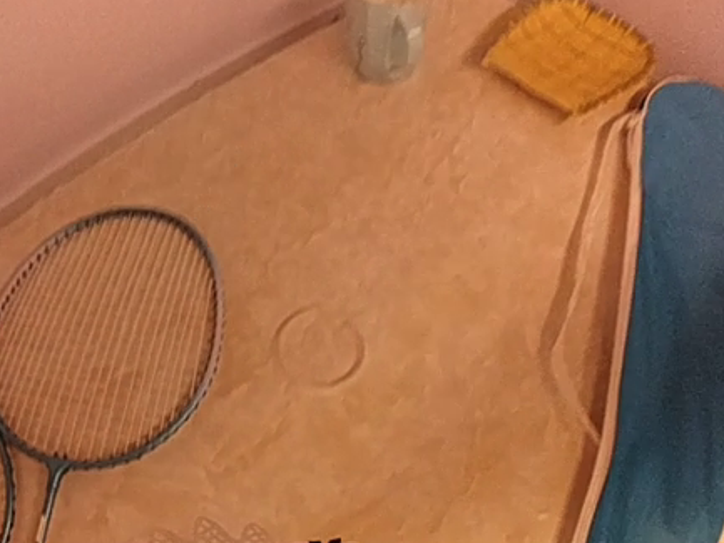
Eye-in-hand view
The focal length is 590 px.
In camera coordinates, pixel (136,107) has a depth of 58 cm.
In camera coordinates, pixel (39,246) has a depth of 47 cm.
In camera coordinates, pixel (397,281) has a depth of 48 cm.
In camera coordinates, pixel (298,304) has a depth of 46 cm.
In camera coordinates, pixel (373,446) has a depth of 40 cm.
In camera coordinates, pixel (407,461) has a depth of 40 cm.
